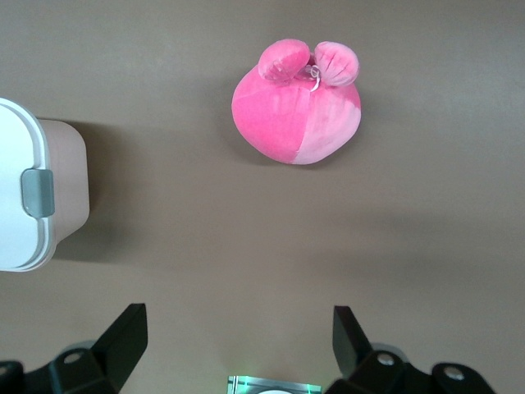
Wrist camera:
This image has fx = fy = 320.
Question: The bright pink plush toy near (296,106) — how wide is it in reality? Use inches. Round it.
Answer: ~7 inches

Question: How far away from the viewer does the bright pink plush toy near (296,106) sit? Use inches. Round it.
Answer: ~16 inches

